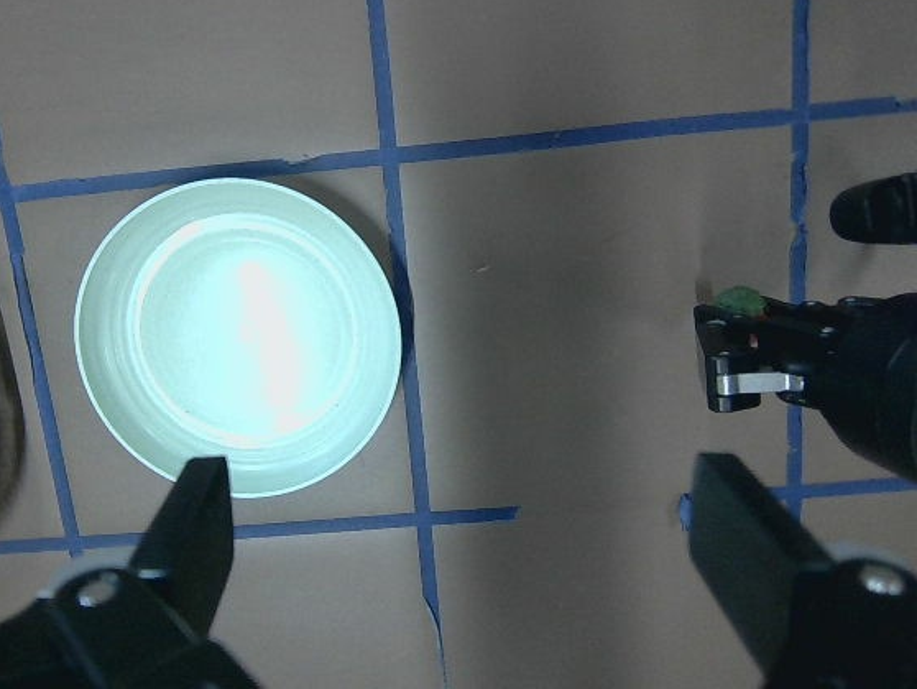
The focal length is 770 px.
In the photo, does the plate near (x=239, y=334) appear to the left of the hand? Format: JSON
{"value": true}
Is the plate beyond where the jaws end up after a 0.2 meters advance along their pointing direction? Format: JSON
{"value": true}
